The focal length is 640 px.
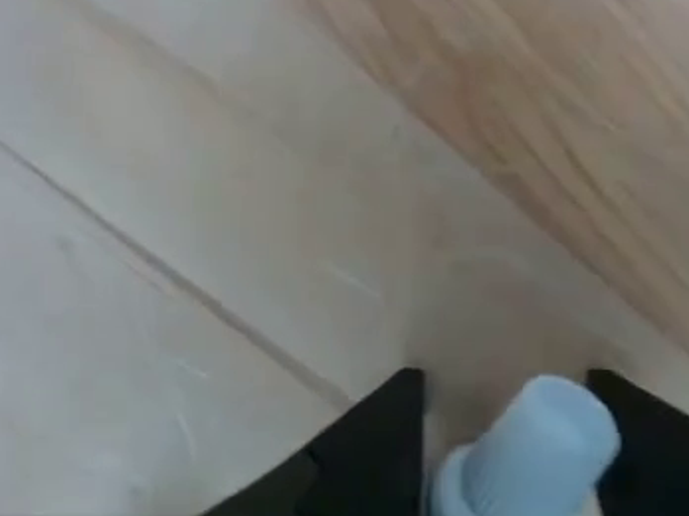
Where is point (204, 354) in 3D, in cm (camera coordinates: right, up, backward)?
(-2.3, -1.6, -11.2)

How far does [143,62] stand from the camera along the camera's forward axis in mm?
97

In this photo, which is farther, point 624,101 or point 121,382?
point 121,382

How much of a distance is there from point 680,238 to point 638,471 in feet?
0.12

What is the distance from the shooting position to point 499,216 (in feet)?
0.31

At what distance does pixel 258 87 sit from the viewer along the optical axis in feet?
0.31

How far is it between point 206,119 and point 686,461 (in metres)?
0.08

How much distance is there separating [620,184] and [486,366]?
0.04m

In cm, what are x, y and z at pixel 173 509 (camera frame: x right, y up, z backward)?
(-3.2, -4.7, -12.4)

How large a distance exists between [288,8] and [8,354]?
0.07 metres

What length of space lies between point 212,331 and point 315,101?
1.64 inches

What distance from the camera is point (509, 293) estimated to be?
9.9 cm

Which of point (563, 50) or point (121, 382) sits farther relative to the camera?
point (121, 382)

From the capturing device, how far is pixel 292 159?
0.322ft

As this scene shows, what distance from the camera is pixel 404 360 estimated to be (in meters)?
0.11

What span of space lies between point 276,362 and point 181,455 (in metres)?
0.03

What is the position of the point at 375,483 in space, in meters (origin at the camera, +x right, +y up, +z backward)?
(0.003, -0.024, -0.067)

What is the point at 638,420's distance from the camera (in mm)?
78

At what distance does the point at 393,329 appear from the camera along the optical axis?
10.5cm

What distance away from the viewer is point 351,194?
99 millimetres
